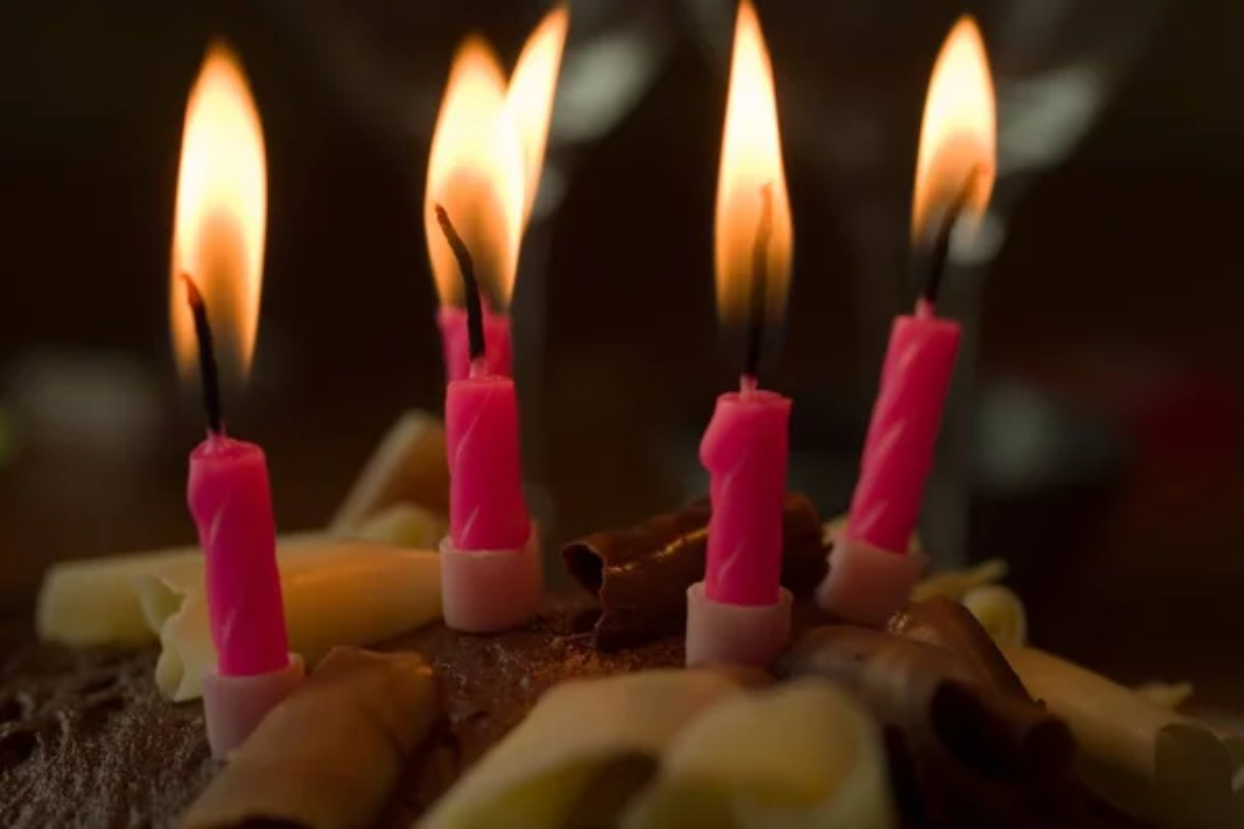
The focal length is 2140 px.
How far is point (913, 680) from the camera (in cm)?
14.6
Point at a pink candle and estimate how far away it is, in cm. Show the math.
Position in the image: (486, 488)
Endpoints: (444, 210), (494, 629)
Apparent span = √((494 − 444)² + (629 − 210)²) = 422 px
Real span ≈ 3.3 cm
Distance from the camera = focal length × real span ÷ apparent span = 2140 × 3.3 ÷ 422 = 16.7 cm
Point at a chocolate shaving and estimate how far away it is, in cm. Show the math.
Position in the image: (672, 566)
Endpoints: (583, 587), (820, 533)
Apparent span = √((820 − 583)² + (587 − 533)²) = 243 px
Real span ≈ 1.9 cm
Distance from the camera = focal length × real span ÷ apparent span = 2140 × 1.9 ÷ 243 = 16.7 cm
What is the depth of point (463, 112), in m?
0.173
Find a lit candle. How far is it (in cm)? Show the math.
Position in the image: (220, 456)
Endpoints: (214, 46), (245, 736)
Apparent span = √((245 − 214)² + (736 − 46)²) = 691 px
Real span ≈ 5.0 cm
Distance from the camera = focal length × real span ÷ apparent span = 2140 × 5.0 ÷ 691 = 15.5 cm
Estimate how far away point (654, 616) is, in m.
0.166
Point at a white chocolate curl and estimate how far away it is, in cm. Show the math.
Position in the image: (309, 606)
Endpoints: (152, 629), (438, 579)
Apparent span = √((438 − 152)² + (629 − 579)²) = 290 px
Real span ≈ 2.4 cm
Distance from the camera = focal length × real span ÷ apparent span = 2140 × 2.4 ÷ 290 = 17.7 cm
